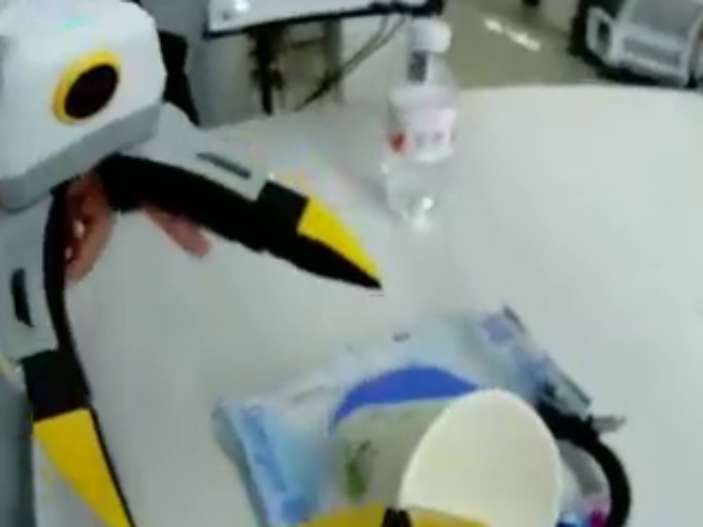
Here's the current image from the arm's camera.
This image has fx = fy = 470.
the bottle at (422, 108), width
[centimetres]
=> 5.5 centimetres
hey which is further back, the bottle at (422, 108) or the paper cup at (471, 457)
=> The bottle
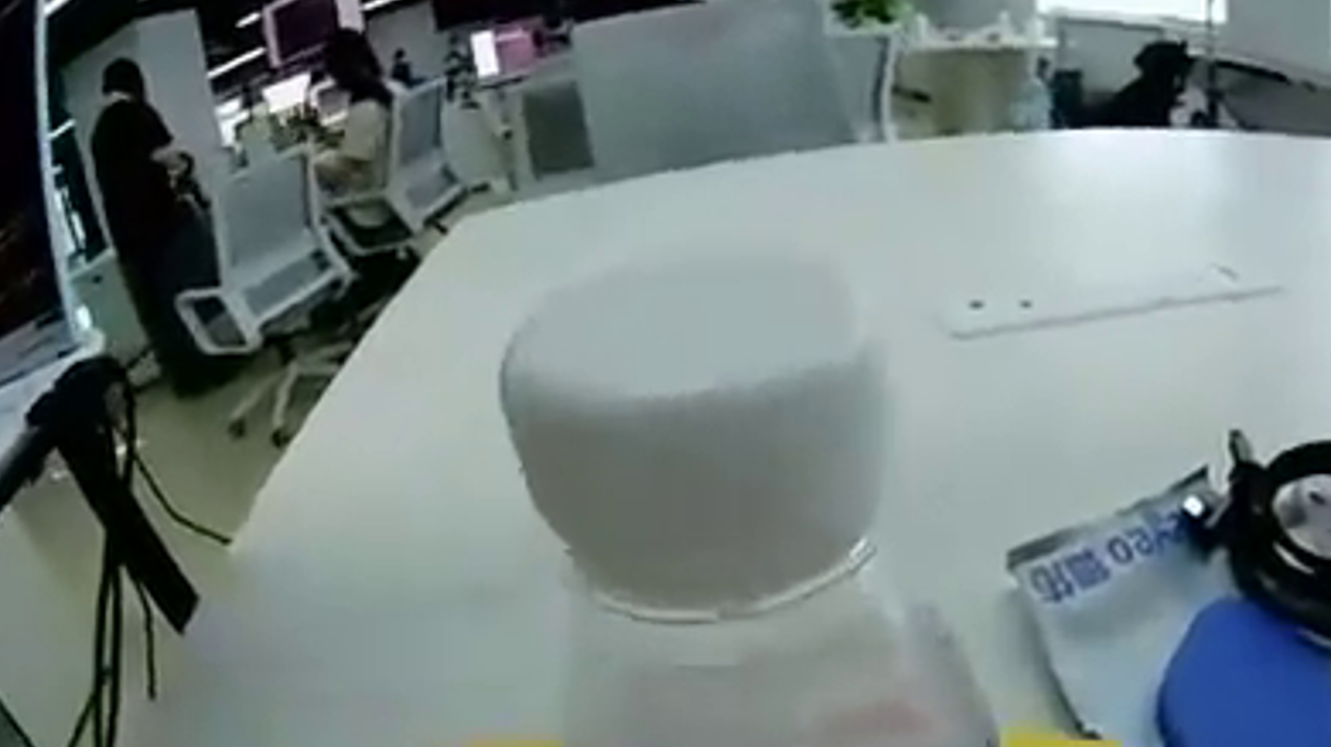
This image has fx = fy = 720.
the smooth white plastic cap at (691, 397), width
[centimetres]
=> 3.0 centimetres
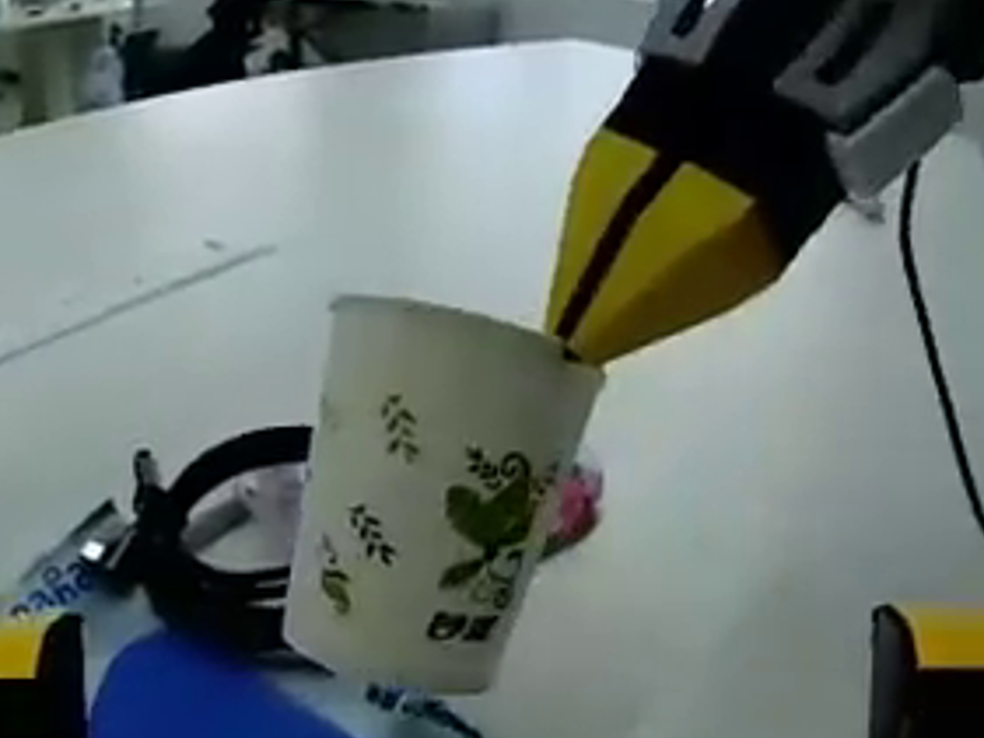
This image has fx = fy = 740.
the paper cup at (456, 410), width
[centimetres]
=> 5.1 centimetres
